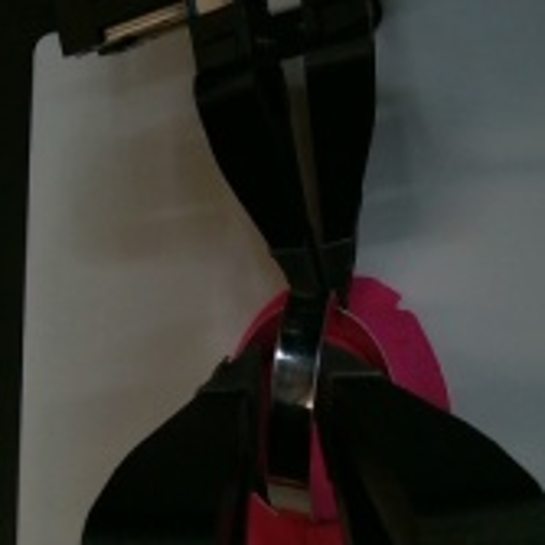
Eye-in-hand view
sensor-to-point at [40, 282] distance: 237 mm.
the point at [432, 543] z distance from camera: 70 mm.
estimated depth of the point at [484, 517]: 71 mm.
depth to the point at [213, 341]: 216 mm.
